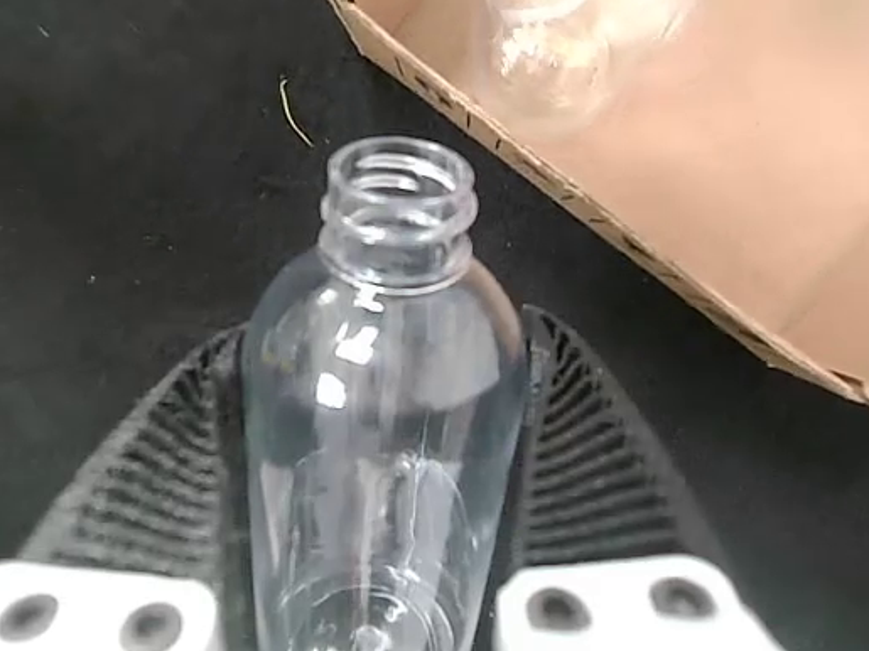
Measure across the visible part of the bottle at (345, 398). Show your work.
Actual size ≈ 4.2 cm
Endpoints: (247, 398), (523, 398)
Size in the image = 523 - 247 = 276 px
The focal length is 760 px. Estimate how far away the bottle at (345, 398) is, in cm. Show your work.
Depth = focal length · actual size / size in the image = 760 · 4.2 / 276 = 11.6 cm
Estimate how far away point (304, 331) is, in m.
0.111
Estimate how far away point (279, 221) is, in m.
0.223
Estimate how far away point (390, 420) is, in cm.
10.9
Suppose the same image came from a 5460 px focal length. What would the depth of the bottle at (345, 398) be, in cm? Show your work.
Depth = focal length · actual size / size in the image = 5460 · 4.2 / 276 = 83.1 cm
